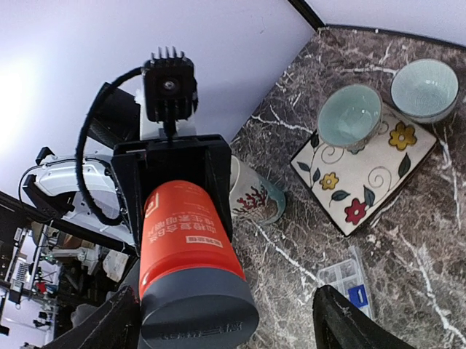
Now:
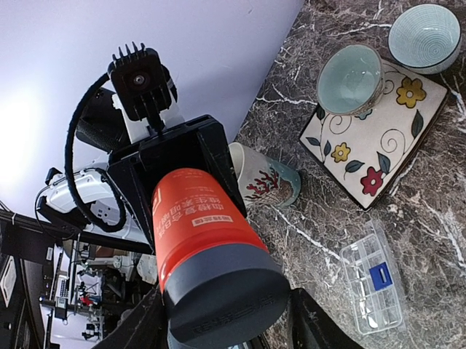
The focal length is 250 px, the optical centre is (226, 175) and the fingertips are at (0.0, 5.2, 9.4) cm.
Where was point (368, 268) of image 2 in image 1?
[344, 290]
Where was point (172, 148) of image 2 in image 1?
[178, 157]
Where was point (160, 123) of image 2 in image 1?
[174, 130]
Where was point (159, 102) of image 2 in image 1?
[181, 112]
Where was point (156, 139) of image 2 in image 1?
[165, 143]
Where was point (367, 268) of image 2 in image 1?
[343, 290]
